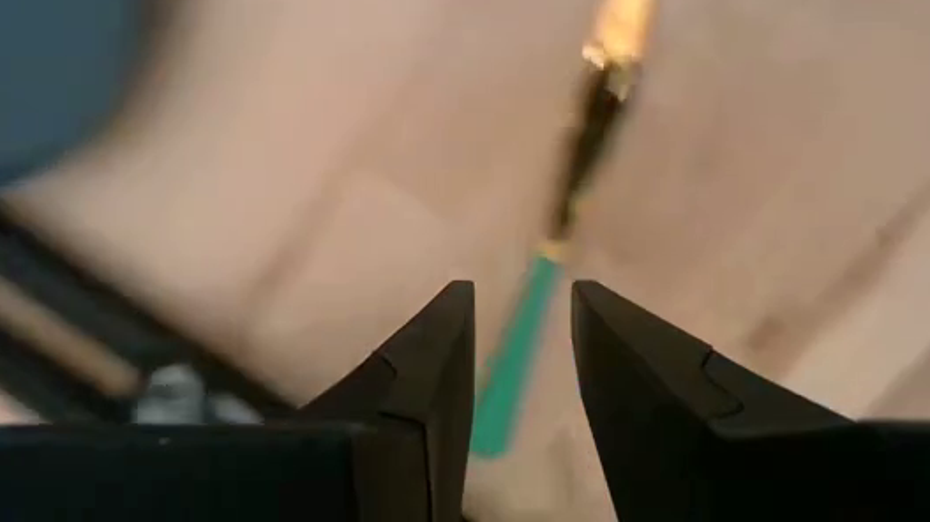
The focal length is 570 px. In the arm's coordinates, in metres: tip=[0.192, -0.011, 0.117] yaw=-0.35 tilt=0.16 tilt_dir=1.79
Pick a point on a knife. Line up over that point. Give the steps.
Knife: pixel (577, 189)
Where the gripper would land: (519, 189)
Error right in the image ≈ 0.023 m
Error up in the image ≈ 0.000 m
Image right, in the arm's axes = (cos(yaw), sin(yaw)) = (cos(-0.35), sin(-0.35)) = (0.939, -0.343)
Image up, in the arm's axes = (-sin(yaw), cos(yaw)) = (0.343, 0.939)
Move = error right × image right + error up × image up = 0.023 × (0.939, -0.343) + 0.000 × (0.343, 0.939) = (0.022, -0.008) m
Goal = tip + move = (0.192, -0.011) + (0.022, -0.008) = (0.214, -0.019) m
Distance to move = √(0.022² + (-0.008)²) = 0.023 m
Lined up already (within 0.02 m)? 0.023 ≥ 0.02, so no
